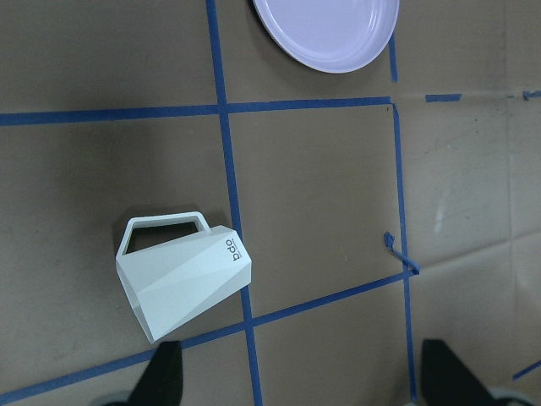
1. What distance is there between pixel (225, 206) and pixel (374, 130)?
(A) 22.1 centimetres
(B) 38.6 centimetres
A
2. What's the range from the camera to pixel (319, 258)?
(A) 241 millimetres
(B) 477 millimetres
B
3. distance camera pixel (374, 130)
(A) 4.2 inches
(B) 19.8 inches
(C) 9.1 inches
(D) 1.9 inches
B
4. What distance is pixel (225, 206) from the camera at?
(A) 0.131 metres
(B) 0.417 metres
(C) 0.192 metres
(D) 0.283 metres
B
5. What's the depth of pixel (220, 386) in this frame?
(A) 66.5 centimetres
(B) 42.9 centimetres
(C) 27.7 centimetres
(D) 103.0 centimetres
B
